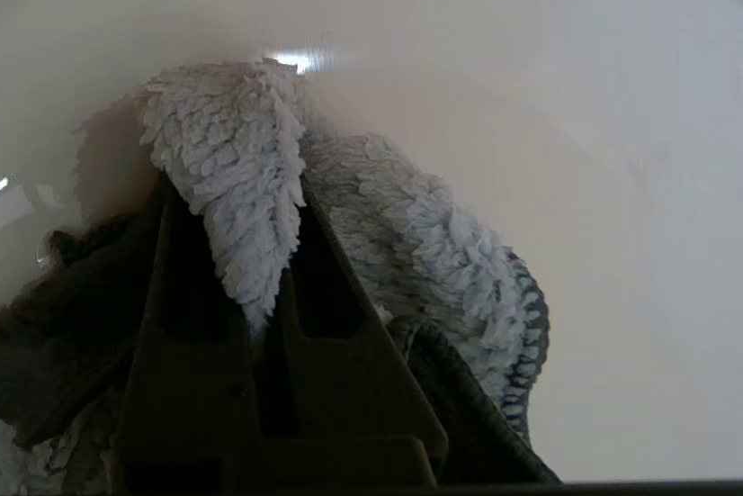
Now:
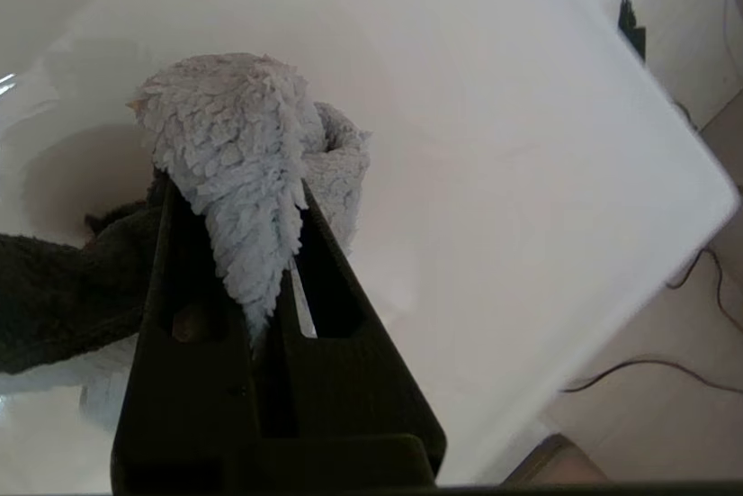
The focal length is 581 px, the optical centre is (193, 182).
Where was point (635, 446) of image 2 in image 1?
out of view
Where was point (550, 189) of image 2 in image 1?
out of view
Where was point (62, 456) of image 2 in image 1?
out of view
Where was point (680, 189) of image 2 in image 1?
out of view
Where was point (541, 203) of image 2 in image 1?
out of view
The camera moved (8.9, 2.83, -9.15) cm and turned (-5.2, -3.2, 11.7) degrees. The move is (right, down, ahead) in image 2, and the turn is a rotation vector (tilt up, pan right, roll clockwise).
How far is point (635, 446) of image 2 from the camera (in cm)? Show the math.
In image 1: out of view, so can't triangulate
Depth ≈ 123.5 cm
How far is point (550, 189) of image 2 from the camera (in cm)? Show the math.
In image 1: out of view, so can't triangulate
Depth ≈ 21.9 cm
